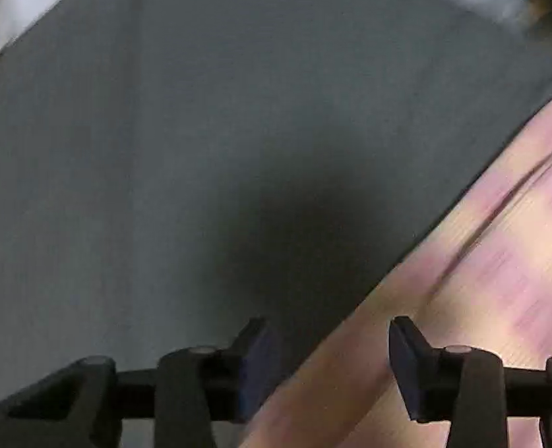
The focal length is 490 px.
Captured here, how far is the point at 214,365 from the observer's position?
10.0 centimetres

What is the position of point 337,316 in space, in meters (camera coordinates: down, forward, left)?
(0.043, 0.224, -0.028)

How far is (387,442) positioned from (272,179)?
0.147 meters

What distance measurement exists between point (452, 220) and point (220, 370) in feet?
0.482

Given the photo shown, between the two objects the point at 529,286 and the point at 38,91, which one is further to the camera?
the point at 38,91

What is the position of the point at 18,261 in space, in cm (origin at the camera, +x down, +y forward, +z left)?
(2.4, 29.0, 16.9)

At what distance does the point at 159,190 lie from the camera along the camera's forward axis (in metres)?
0.282

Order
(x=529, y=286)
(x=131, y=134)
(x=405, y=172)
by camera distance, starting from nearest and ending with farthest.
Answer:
(x=529, y=286) < (x=405, y=172) < (x=131, y=134)

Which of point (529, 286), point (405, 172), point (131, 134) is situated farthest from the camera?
point (131, 134)

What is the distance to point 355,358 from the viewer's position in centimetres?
19.7

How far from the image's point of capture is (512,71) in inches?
9.84

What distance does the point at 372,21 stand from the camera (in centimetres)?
29.5

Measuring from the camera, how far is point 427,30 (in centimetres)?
28.0

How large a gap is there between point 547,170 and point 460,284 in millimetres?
71

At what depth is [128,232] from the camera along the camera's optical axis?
10.83 inches

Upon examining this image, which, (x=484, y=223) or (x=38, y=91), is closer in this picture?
(x=484, y=223)

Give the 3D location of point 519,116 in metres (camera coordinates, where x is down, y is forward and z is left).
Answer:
(-0.058, 0.238, -0.130)

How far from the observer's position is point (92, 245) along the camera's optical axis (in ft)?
0.913

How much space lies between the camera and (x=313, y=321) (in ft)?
0.743

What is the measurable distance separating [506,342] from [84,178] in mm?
261

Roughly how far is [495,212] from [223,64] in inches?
7.74

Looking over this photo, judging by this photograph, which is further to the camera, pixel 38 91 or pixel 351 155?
pixel 38 91

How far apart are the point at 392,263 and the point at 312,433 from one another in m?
0.087
